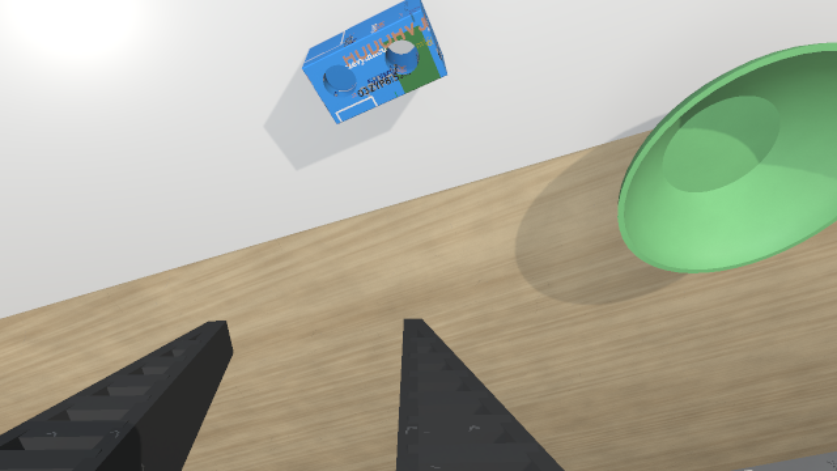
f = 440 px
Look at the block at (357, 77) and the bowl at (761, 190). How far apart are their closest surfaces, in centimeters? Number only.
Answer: 11.4
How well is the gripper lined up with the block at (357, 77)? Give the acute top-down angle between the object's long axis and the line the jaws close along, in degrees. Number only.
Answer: 24
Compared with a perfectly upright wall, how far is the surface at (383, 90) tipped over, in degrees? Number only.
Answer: 90
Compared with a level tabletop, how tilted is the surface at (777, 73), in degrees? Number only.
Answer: 38
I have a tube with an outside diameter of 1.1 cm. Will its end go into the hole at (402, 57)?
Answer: yes
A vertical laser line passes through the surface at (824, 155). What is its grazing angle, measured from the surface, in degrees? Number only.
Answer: 50
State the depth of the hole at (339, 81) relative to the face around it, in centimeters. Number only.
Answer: 1.0
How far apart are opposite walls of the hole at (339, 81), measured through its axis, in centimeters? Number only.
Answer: 1.7
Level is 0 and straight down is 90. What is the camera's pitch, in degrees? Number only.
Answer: 48
